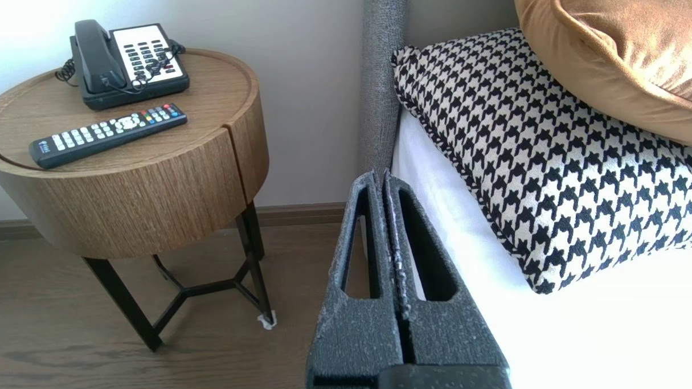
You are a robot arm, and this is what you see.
Can you tell how far the houndstooth pillow seen at <547, 150> is from the camera? Answer in a sentence.
The depth is 33.4 centimeters.
Ranking the point at <262, 192> and the point at <559, 71> by distance from the camera, which comes out farther? Tell me briefly.
the point at <262, 192>
Is the point at <200, 327> in front of the point at <76, 54>, as seen from the camera? Write 1 for yes and 0 for no.
0
Which is the more distant of the point at <68, 366> and the point at <655, 216>? Answer in a sentence.
The point at <68, 366> is more distant.
Quick one: depth of the point at <25, 142>? Answer in a sentence.
It's 49.3 centimeters away.
